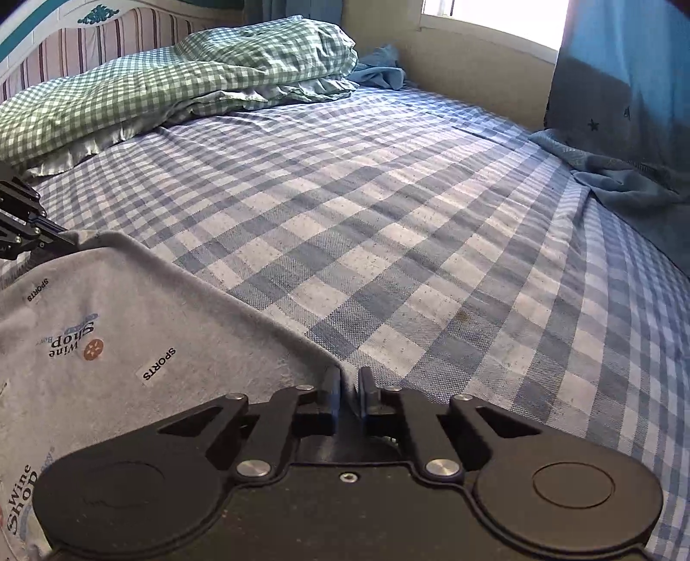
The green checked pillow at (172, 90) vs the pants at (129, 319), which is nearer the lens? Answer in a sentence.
It looks like the pants is nearer.

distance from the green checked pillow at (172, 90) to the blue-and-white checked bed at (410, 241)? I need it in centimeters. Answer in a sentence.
It comes to 51.7 centimeters.

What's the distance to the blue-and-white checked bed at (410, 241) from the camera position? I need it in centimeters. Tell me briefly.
About 26.8 centimeters.

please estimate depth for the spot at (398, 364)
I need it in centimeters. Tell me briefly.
18.4 centimeters, roughly.

